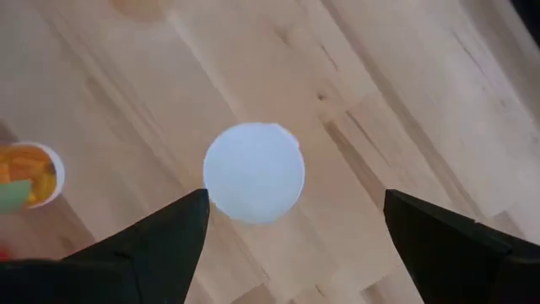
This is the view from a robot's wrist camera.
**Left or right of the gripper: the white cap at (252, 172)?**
left

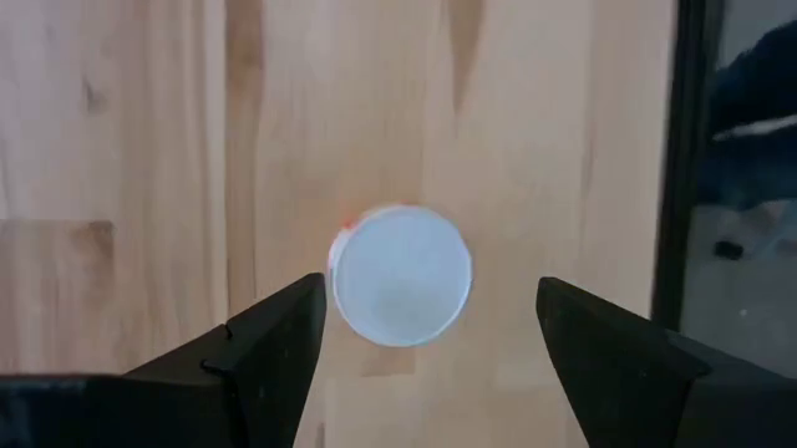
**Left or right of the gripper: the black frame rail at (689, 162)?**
right

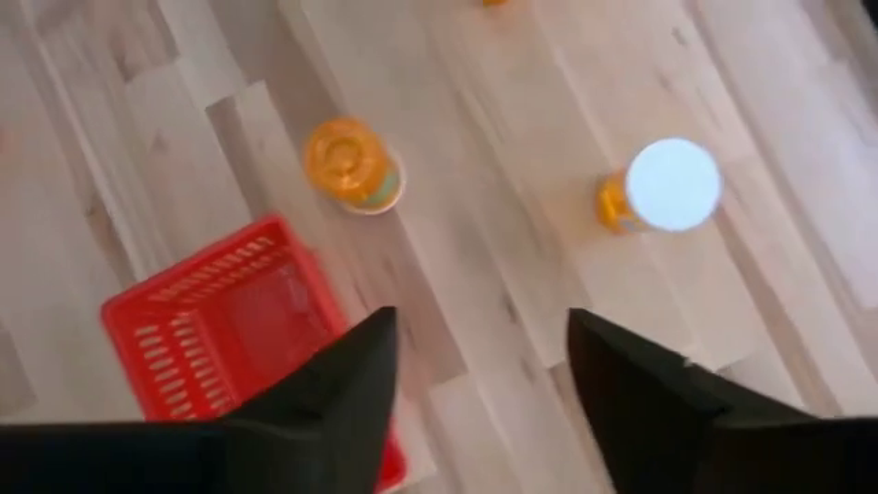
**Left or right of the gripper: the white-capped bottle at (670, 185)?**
right

